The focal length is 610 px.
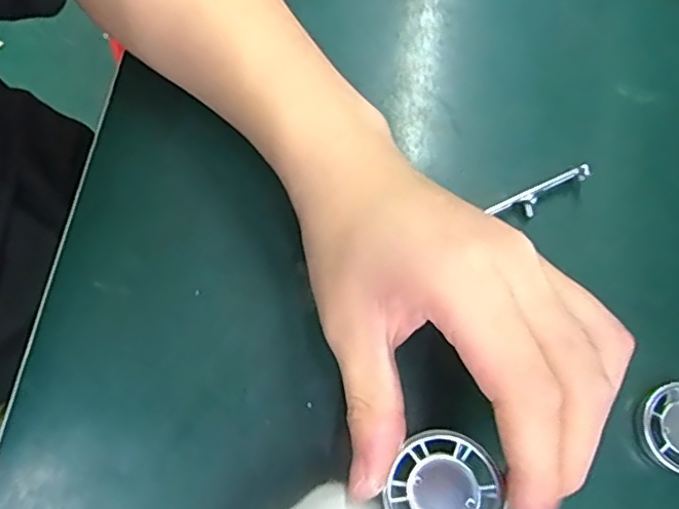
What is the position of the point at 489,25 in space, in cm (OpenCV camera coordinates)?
(9.1, -14.0, 37.6)

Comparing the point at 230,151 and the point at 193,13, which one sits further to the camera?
the point at 230,151

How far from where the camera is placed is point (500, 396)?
0.18 meters

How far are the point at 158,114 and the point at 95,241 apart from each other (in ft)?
0.25

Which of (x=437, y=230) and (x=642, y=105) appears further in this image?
(x=642, y=105)

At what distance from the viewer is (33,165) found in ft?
1.31

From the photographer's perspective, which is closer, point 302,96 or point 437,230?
point 437,230

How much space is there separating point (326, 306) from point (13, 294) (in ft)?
0.78

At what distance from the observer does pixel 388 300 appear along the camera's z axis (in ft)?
0.67

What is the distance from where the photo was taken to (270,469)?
0.893 ft

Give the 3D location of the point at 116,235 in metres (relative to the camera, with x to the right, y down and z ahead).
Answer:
(-0.113, -0.010, 0.305)

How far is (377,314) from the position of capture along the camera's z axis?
0.690 feet

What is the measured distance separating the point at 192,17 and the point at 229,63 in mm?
28

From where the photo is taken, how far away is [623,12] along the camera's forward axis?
37.0 cm

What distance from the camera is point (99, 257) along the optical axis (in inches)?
11.86

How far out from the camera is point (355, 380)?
21.2 centimetres

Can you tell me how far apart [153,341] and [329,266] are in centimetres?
11.1

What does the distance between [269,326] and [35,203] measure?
0.665 ft

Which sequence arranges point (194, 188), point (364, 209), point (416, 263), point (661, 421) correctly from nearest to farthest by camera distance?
point (416, 263)
point (364, 209)
point (661, 421)
point (194, 188)

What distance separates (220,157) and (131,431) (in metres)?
0.14

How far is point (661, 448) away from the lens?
271 millimetres

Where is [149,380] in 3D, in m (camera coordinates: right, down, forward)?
(-0.089, 0.059, 0.282)

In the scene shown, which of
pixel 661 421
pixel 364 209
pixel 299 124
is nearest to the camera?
pixel 364 209
